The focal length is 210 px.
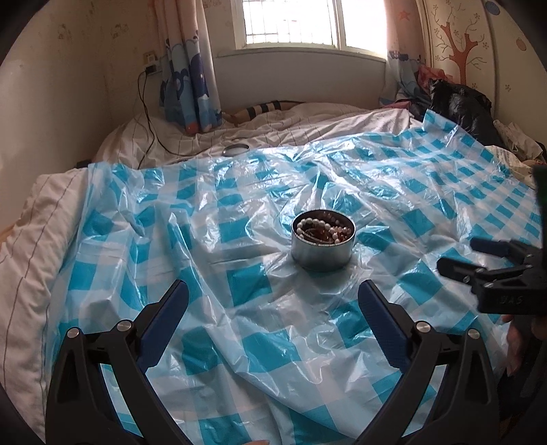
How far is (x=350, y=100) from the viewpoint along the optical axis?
110.3cm

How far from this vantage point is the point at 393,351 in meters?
0.064

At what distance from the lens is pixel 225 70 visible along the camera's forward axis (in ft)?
2.861

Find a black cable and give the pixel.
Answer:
(147, 113)

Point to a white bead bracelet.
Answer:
[316, 225]

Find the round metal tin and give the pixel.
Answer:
[321, 245]

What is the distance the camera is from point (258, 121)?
0.902 meters

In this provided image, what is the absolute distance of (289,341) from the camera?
21.0cm

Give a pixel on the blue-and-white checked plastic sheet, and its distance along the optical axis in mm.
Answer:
(246, 280), 287 mm

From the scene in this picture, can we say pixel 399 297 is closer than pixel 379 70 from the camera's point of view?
Yes

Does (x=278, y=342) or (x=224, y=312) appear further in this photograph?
(x=224, y=312)

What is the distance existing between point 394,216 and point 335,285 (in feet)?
0.658

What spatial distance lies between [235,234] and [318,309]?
0.182 meters

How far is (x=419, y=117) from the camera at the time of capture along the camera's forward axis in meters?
0.828

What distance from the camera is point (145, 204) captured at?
0.442 metres

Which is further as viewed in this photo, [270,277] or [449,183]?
[449,183]

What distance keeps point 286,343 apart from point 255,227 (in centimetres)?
20.4

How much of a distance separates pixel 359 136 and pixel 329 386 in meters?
0.738

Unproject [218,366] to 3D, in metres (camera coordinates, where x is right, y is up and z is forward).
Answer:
(-0.055, -0.148, 0.175)

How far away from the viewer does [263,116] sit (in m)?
0.921

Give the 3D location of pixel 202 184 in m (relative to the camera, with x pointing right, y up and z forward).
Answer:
(-0.181, 0.100, 0.526)

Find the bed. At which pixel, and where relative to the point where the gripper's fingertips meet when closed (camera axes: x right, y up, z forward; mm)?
(307,119), offset (173, 527, 783)
